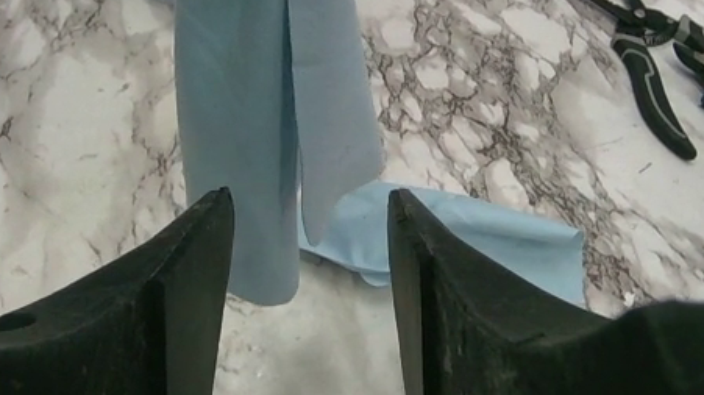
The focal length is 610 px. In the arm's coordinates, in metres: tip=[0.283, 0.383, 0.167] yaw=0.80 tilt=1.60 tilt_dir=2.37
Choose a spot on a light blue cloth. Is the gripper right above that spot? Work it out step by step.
Light blue cloth: at (275, 113)
Spot straight below the gripper: (293, 298)
Gap right in the image ≈ -0.009 m
Gap up in the image ≈ 0.015 m
Image right, in the arm's axes = (cos(yaw), sin(yaw)) = (cos(0.80), sin(0.80)) = (0.697, 0.717)
Image up, in the arm's axes = (-sin(yaw), cos(yaw)) = (-0.717, 0.697)
Move = gap right × image right + gap up × image up = -0.009 × (0.697, 0.717) + 0.015 × (-0.717, 0.697) = (-0.017, 0.004) m
New position = tip + move = (0.283, 0.383) + (-0.017, 0.004) = (0.266, 0.387) m
Distance to move = √((-0.017)² + 0.004²) = 0.017 m
Lined up (within 0.02 m)? 0.017 < 0.02, so yes
